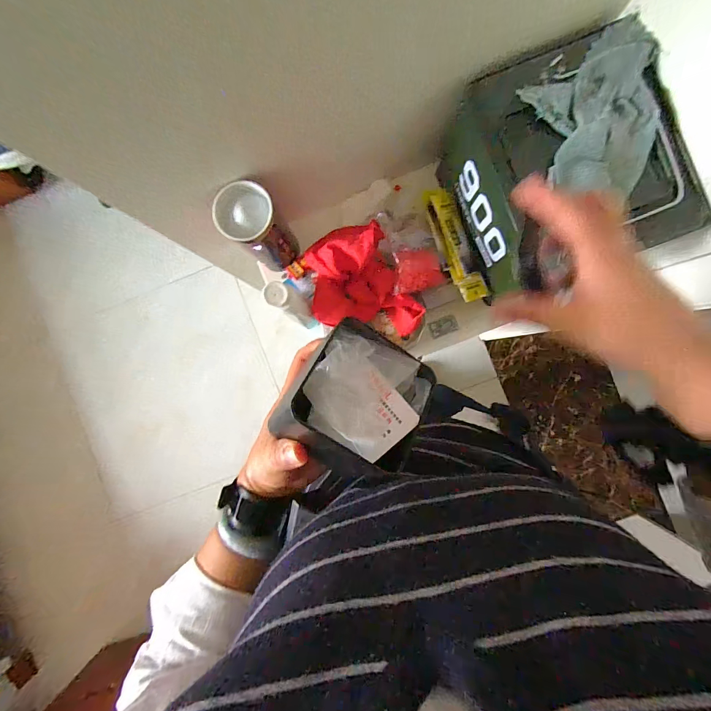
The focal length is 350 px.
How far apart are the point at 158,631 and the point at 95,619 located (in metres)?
1.822

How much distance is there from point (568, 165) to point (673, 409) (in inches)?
10.53

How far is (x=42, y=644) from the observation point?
1359 mm

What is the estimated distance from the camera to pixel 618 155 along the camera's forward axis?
0.360 meters

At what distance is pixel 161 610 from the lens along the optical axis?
0.302 meters

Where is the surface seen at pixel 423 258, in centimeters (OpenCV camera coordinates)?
(9.1, -13.0, 47.1)

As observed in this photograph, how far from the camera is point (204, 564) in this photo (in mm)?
304

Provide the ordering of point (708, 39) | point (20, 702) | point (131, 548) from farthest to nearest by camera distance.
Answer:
point (131, 548)
point (20, 702)
point (708, 39)

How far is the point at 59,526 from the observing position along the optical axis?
1467 millimetres

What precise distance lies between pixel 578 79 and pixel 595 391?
1.075 ft

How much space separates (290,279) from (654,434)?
46.6cm

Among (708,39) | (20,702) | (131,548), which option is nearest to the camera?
(708,39)

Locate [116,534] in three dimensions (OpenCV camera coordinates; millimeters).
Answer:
(-1101, 824, 1620)

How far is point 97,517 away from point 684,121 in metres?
2.148

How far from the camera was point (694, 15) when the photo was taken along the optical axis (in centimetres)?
33.7

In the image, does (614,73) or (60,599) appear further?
(60,599)

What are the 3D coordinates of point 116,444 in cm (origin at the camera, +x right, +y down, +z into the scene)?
(-96.2, 35.6, 141.1)

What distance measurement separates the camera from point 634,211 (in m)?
0.370

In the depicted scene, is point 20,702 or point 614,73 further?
point 20,702

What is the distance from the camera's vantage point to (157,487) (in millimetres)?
1661

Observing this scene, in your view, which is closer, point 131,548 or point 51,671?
point 51,671

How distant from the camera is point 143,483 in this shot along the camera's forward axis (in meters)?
1.615

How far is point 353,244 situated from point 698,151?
1.304 ft
